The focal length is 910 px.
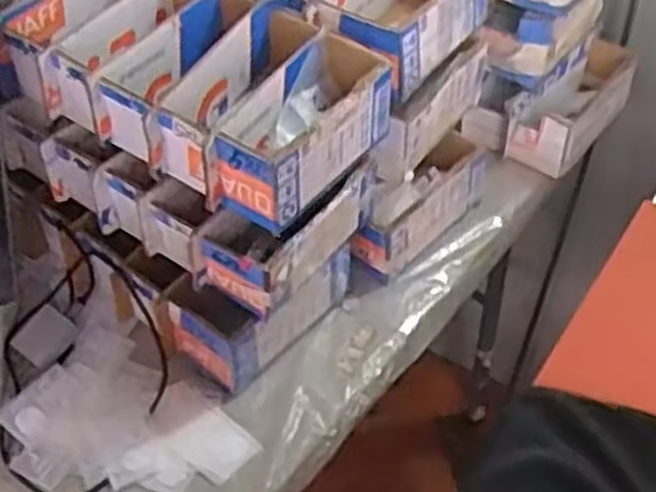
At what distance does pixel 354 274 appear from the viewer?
85.3cm

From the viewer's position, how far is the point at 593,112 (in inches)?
36.94

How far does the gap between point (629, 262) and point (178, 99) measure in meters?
0.379

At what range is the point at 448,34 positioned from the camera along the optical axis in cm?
83.1

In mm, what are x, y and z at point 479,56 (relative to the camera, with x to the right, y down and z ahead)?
(148, -185, 886)

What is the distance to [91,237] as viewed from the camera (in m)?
0.831

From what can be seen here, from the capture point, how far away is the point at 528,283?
1249 mm

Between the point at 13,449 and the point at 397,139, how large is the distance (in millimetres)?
422

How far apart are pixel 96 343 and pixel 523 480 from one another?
41.6cm

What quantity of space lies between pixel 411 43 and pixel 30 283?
1.447ft

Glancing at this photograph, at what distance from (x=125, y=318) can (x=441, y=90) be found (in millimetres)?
361

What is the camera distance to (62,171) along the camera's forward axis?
2.693ft

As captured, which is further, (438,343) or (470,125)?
(438,343)

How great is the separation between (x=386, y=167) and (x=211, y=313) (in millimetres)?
201

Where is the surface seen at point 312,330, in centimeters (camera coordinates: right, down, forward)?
(-1.4, 7.7, 83.3)

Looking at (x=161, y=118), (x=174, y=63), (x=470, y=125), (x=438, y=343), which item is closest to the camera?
(x=161, y=118)

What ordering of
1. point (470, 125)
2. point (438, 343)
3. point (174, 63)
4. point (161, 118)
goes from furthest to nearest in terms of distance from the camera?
point (438, 343) → point (470, 125) → point (174, 63) → point (161, 118)

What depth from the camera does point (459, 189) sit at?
89.0 centimetres

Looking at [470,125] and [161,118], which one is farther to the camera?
[470,125]

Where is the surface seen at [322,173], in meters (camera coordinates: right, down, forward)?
(-0.004, -0.057, 0.712)

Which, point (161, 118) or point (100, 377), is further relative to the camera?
point (100, 377)

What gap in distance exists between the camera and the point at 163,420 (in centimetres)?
77.8

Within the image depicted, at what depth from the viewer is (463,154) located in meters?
0.886
